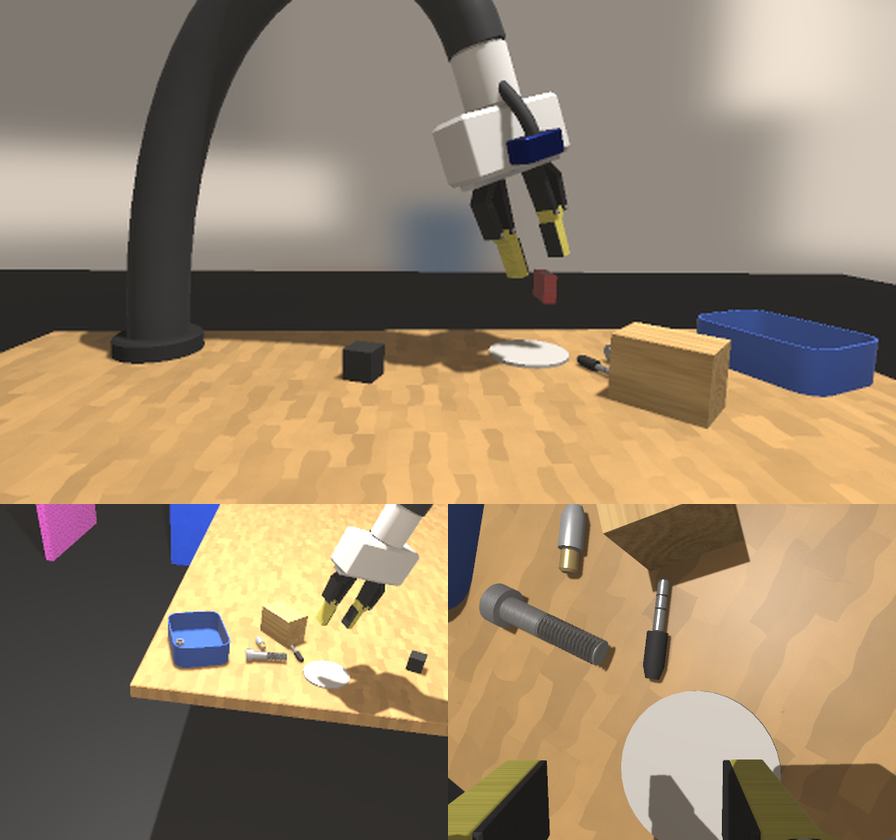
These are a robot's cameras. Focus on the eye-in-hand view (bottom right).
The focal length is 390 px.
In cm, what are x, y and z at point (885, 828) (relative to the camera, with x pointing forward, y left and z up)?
(18.9, -10.4, -7.6)

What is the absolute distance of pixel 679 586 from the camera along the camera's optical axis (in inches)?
8.69

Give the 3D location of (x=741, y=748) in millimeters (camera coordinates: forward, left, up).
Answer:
(205, -37, -40)

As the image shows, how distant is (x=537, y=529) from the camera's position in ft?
0.815

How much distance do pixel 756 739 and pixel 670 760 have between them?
49mm

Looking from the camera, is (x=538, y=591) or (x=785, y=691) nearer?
(x=785, y=691)

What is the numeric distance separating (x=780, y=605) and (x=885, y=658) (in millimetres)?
57

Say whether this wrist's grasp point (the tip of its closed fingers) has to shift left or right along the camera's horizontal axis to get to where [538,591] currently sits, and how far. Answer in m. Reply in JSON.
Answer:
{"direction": "left", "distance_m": 0.074}

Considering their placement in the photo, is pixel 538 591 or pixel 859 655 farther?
pixel 538 591

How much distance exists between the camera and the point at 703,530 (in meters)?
0.188

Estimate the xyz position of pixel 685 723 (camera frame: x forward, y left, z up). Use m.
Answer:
(0.214, -0.007, -0.028)

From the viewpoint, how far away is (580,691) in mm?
237

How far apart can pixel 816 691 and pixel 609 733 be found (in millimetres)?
119

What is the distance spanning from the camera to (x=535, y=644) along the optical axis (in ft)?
0.810

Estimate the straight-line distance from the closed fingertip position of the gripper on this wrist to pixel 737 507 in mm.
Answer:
167

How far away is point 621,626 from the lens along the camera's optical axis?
0.230 m

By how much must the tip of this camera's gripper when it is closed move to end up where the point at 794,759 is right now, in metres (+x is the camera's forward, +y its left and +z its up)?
(0.088, -0.074, -0.008)

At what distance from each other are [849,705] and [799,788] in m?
0.049

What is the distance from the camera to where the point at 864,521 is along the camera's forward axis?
0.636 feet

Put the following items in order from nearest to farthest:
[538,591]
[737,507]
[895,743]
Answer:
[895,743]
[737,507]
[538,591]

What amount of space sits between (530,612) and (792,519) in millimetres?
155

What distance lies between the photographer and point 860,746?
0.192m

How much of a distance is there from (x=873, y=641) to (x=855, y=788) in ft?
0.243

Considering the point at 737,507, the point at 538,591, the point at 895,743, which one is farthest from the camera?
the point at 538,591

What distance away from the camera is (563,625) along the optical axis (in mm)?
222

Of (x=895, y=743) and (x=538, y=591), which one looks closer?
(x=895, y=743)
